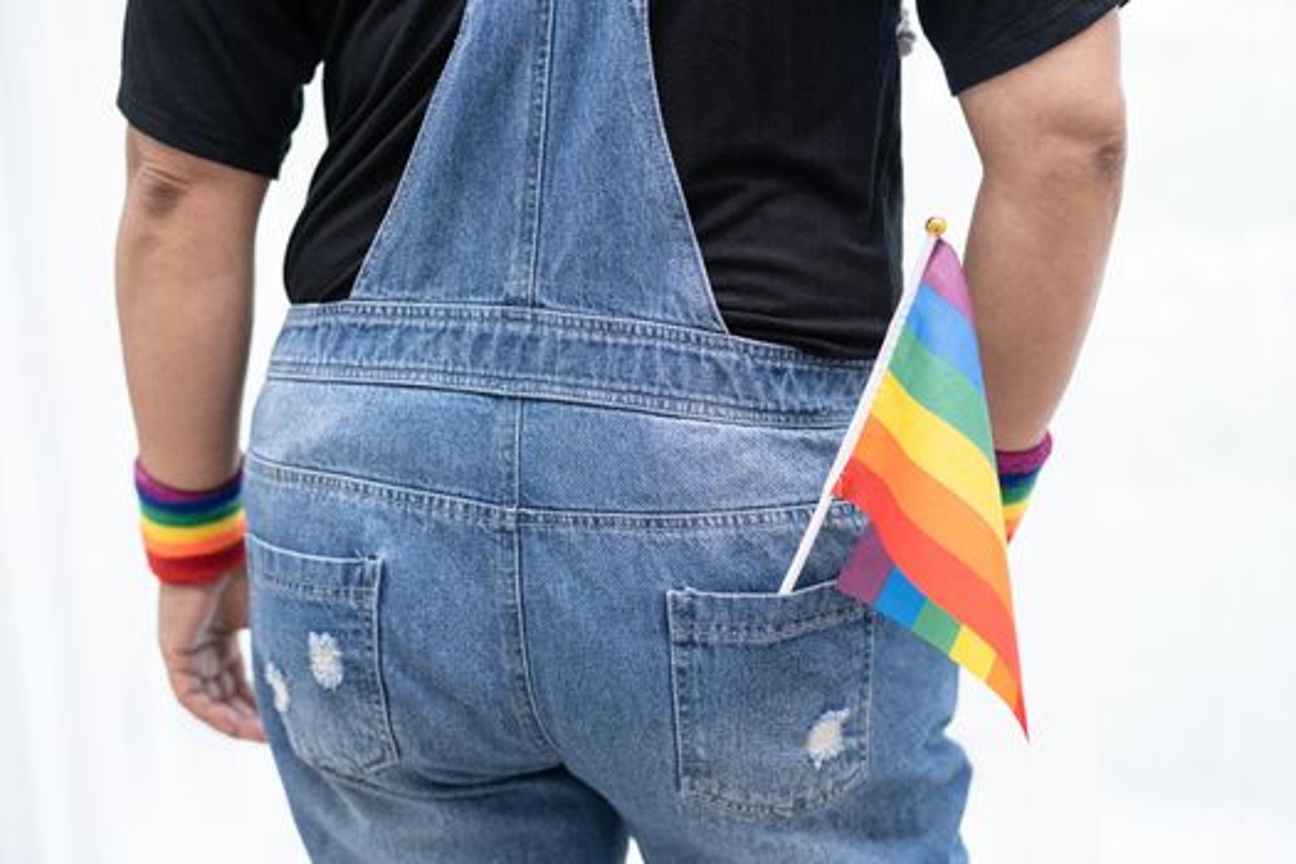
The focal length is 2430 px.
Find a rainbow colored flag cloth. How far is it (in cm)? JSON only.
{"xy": [929, 485], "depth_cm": 144.2}
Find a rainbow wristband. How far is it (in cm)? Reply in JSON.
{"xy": [191, 529], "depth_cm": 184.3}
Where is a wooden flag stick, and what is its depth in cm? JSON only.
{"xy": [862, 406], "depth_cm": 143.5}
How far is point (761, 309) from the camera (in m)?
1.473
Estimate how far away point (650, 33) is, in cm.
146.9
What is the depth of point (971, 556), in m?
1.442
